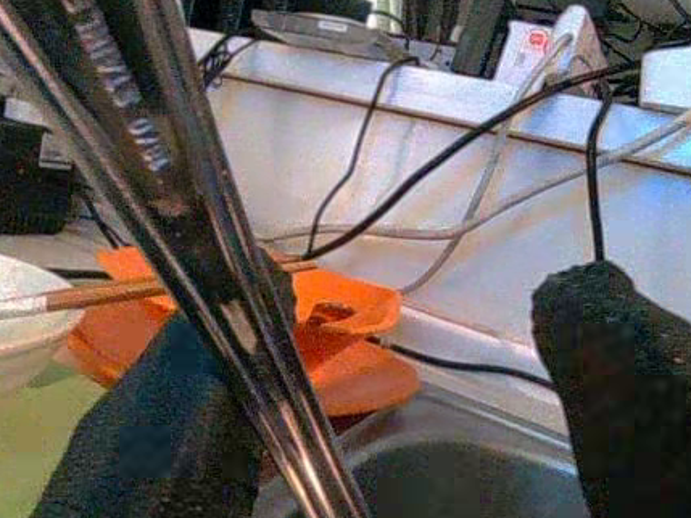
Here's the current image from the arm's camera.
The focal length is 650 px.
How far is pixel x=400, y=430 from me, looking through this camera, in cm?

about 41cm

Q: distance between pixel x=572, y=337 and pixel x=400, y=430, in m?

about 0.33m

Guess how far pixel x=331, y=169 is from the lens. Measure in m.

about 0.58m

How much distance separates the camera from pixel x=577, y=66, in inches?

about 19in

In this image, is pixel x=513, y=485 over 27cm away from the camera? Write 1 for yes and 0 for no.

1

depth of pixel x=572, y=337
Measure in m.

about 0.09m

